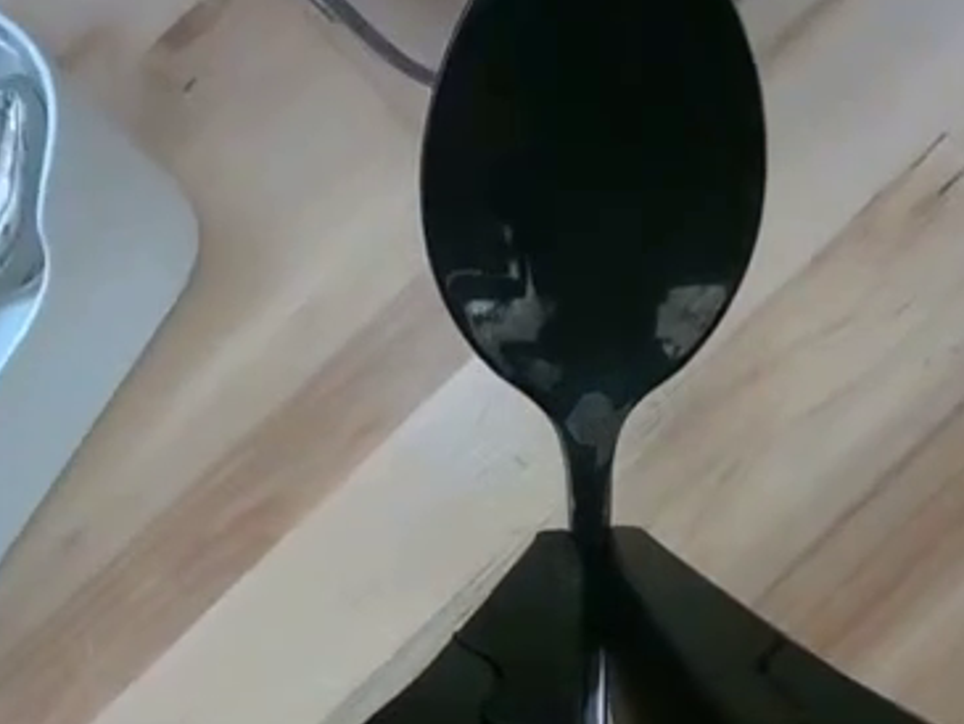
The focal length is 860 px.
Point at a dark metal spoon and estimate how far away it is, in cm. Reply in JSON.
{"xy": [595, 149], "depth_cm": 9.4}
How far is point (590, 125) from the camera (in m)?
0.093
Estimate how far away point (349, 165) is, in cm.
24.1
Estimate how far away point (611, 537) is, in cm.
10.4
